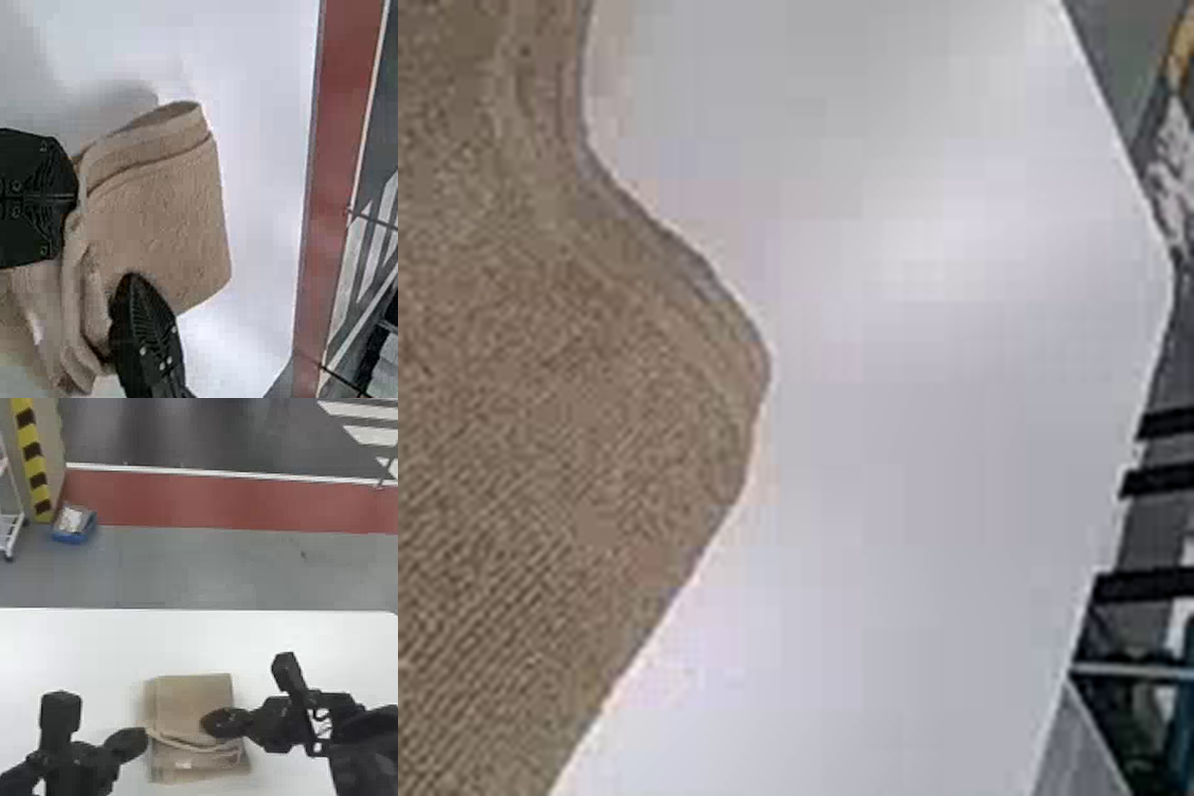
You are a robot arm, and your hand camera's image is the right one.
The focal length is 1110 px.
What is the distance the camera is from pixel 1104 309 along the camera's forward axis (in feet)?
2.138

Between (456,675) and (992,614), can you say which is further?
(992,614)

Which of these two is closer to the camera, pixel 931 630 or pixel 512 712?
pixel 512 712

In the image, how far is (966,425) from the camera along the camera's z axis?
488 millimetres

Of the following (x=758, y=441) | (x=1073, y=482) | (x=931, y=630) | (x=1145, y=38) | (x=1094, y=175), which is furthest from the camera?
(x=1145, y=38)

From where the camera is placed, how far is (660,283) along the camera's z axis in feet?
0.872

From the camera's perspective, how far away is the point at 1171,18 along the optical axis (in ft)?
14.516

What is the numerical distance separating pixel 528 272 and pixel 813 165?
0.211m

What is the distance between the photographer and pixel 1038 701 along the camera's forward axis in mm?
487

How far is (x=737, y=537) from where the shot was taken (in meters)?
0.348

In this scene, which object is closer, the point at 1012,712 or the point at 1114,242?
the point at 1012,712

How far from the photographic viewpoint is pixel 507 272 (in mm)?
234

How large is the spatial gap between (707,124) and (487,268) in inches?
6.48

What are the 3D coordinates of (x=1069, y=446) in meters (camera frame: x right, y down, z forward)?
(0.132, 0.023, 0.571)

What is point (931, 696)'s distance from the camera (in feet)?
1.382

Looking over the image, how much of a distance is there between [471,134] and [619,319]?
0.054m

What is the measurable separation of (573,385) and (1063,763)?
6.957 feet

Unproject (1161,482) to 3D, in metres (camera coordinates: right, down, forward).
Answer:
(0.751, 0.171, 2.448)

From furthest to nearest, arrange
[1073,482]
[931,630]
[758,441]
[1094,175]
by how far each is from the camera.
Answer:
[1094,175]
[1073,482]
[931,630]
[758,441]

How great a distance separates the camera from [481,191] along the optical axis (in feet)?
0.759

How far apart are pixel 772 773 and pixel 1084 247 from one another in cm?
40.2

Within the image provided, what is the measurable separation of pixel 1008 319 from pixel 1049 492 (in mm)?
84

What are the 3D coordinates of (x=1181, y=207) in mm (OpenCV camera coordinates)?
(1313, -670, 3994)
